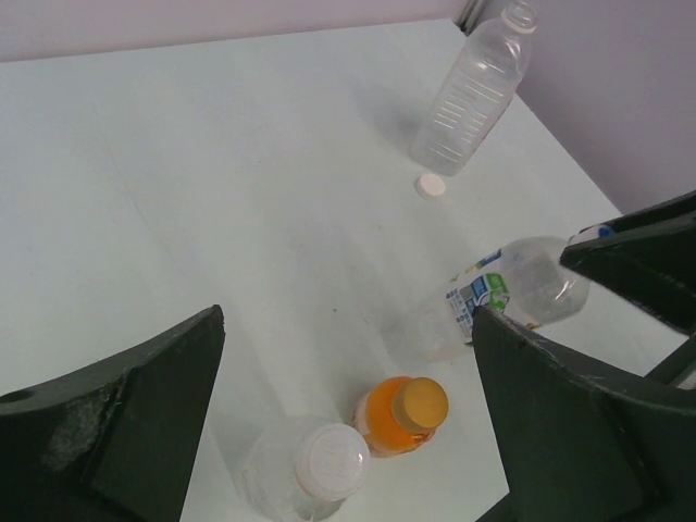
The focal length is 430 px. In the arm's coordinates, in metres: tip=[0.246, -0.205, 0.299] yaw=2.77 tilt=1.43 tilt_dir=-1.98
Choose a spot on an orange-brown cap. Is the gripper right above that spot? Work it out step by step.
Orange-brown cap: at (421, 405)
Spot straight below the gripper: (268, 441)
Error right in the image ≈ 0.106 m
Error up in the image ≈ 0.014 m
Image right, in the arm's axes = (cos(yaw), sin(yaw)) = (cos(2.77), sin(2.77)) = (-0.932, 0.363)
Image up, in the arm's axes = (-sin(yaw), cos(yaw)) = (-0.363, -0.932)
Move = error right · image right + error up · image up = 0.106 · (-0.932, 0.363) + 0.014 · (-0.363, -0.932) = (-0.104, 0.025) m
Target = tip + move = (0.246, -0.205) + (-0.104, 0.025) = (0.142, -0.180) m
Distance to move = √((-0.104)² + 0.025²) = 0.107 m
Lined up (within 0.02 m)? 0.107 ≥ 0.02, so no
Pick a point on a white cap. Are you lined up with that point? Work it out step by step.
White cap: at (332, 462)
Spot straight below the gripper: (268, 441)
Error right in the image ≈ 0.013 m
Error up in the image ≈ -0.039 m
Image right, in the arm's axes = (cos(yaw), sin(yaw)) = (cos(2.77), sin(2.77)) = (-0.932, 0.363)
Image up, in the arm's axes = (-sin(yaw), cos(yaw)) = (-0.363, -0.932)
Move = error right · image right + error up · image up = 0.013 · (-0.932, 0.363) + (-0.039) · (-0.363, -0.932) = (0.002, 0.041) m
Target = tip + move = (0.246, -0.205) + (0.002, 0.041) = (0.248, -0.164) m
Distance to move = √(0.002² + 0.041²) = 0.041 m
Lined up (within 0.02 m)? 0.041 ≥ 0.02, so no
